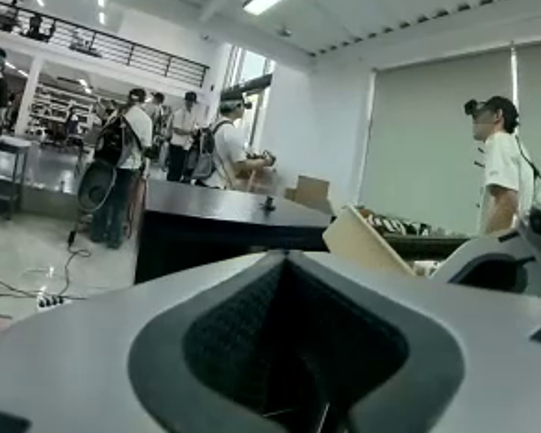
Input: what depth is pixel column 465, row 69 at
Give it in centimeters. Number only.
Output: 210.7
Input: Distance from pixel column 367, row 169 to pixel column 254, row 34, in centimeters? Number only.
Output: 225.8
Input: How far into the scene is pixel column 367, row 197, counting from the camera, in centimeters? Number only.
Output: 326.0
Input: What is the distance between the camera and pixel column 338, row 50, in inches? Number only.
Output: 125.1
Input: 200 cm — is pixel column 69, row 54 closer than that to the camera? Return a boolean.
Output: false
